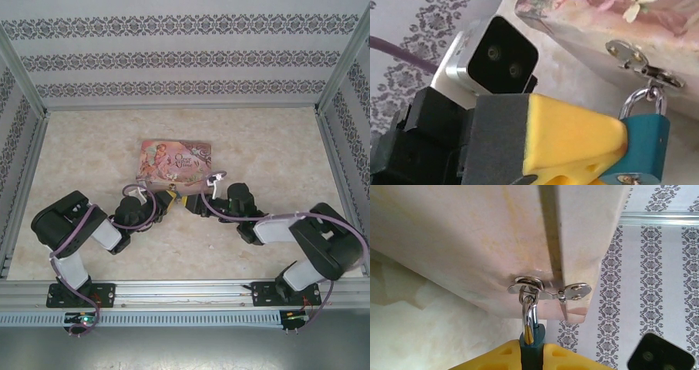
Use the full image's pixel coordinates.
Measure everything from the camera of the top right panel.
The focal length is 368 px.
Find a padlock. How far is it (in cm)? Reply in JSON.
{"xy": [647, 143], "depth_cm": 12.9}
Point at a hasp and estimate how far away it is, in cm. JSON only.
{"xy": [642, 65], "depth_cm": 14.1}
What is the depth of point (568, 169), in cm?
12.9
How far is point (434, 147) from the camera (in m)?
0.165
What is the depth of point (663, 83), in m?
0.141
